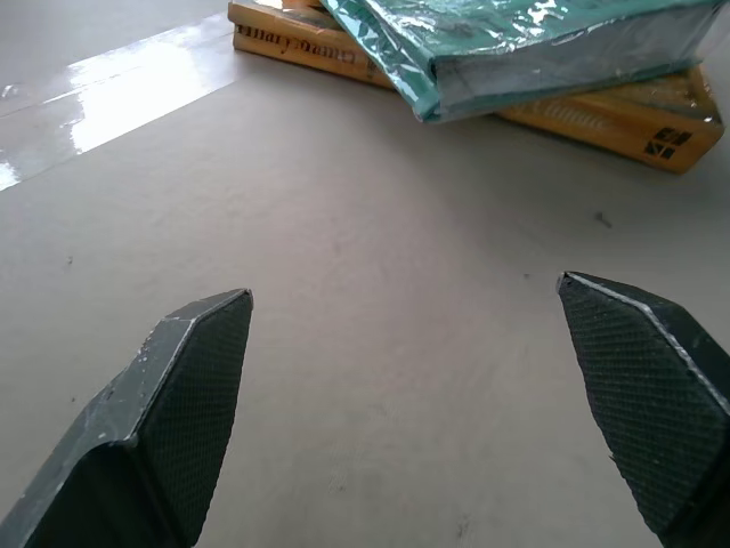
Q: From this vantage point, how far off is point (x=335, y=64)?
1) 22.4 cm
2) 39.1 cm
3) 7.4 cm
4) 12.9 cm
A: 1) 22.4 cm
Q: From this vantage point, how far off is point (x=208, y=78)?
1) 22.1 cm
2) 46.1 cm
A: 1) 22.1 cm
Q: From this vantage point, how far off is point (x=299, y=330)?
1) 23.3 cm
2) 13.7 cm
A: 2) 13.7 cm
Q: From this vantage point, how far off is point (x=193, y=440)?
1) 7.0 cm
2) 4.3 cm
A: 1) 7.0 cm
Q: From this vantage point, how far off is point (x=621, y=422)?
1) 11.4 cm
2) 23.5 cm
3) 16.4 cm
4) 8.0 cm
A: 4) 8.0 cm
Q: From this vantage point, how far off is point (x=391, y=507)?
1) 5.7 cm
2) 11.0 cm
A: 2) 11.0 cm
Q: Estimate the real-world distance between point (x=621, y=422) and point (x=391, y=507).
1) 15.1 cm
2) 5.8 cm
3) 9.4 cm
4) 3.6 cm
A: 2) 5.8 cm
